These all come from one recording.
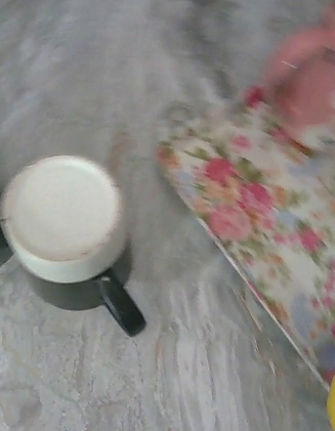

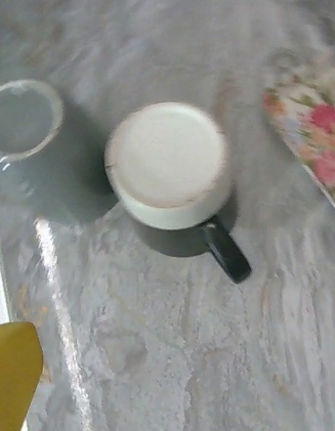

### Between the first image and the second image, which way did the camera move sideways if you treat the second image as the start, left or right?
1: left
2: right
2

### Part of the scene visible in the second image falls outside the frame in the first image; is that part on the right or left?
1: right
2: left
2

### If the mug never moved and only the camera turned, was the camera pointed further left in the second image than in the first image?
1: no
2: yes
2

